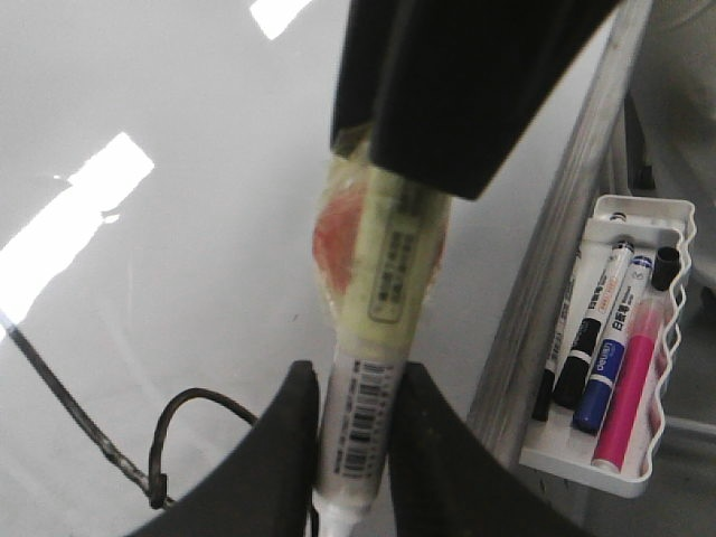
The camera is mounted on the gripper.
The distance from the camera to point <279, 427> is 8.5 cm.
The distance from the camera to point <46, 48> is 20.6 cm.
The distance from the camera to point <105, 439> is 14.9 cm.
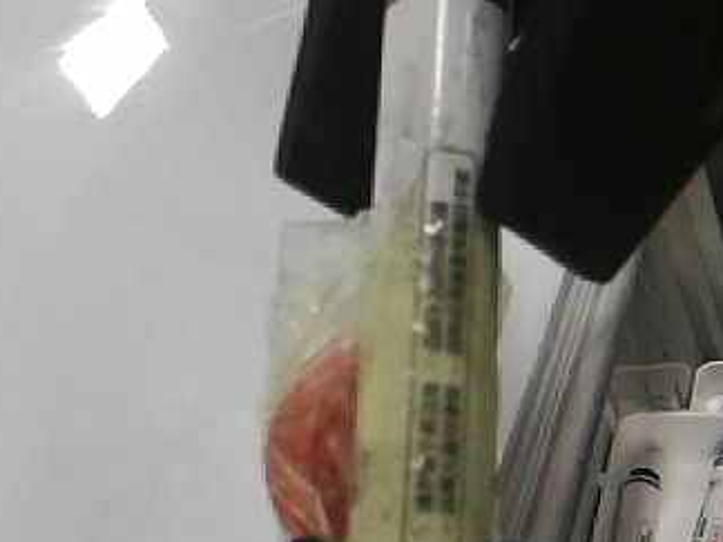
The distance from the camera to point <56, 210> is 26.2 cm.
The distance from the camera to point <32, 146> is 27.6 cm.
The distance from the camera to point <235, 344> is 25.2 cm.
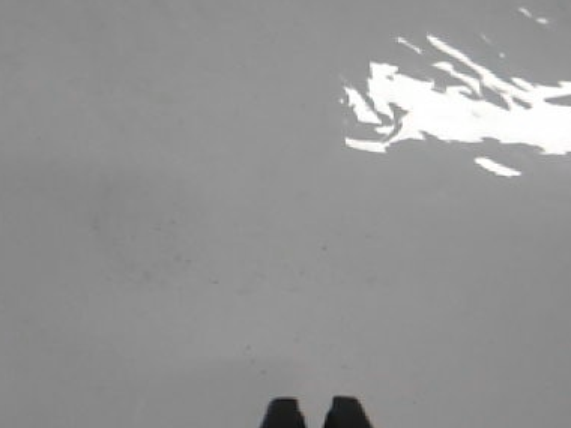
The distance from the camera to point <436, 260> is 16.1 cm.
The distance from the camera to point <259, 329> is 15.9 cm.
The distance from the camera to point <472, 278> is 16.0 cm.
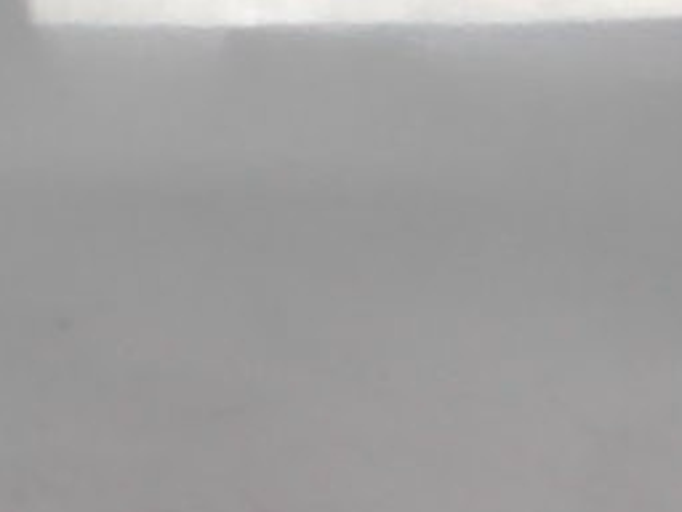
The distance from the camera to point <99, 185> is 17.0 cm.
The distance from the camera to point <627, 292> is 17.0 cm.
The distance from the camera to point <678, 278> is 17.0 cm.
